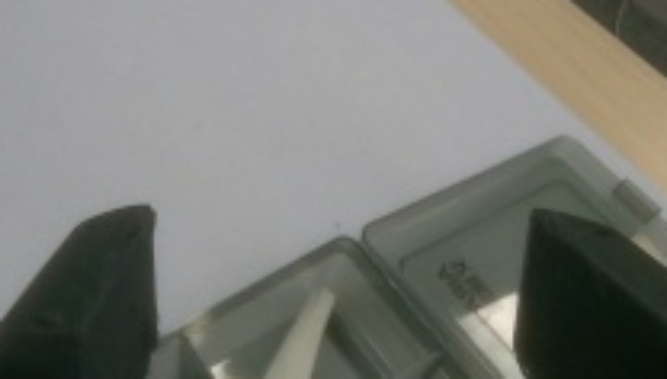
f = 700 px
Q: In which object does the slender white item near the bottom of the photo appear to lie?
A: In the grey translucent plastic case
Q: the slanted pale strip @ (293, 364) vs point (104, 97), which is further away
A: point (104, 97)
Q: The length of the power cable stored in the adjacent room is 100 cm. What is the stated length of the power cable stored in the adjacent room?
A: The stated length of the power cable is 100 cm.
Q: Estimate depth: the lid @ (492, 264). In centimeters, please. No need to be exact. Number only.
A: 27
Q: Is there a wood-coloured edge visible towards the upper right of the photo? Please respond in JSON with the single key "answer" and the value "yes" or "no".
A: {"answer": "yes"}
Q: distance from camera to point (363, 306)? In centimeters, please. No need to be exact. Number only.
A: 24
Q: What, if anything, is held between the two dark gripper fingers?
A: Nothing; the fingers are apart
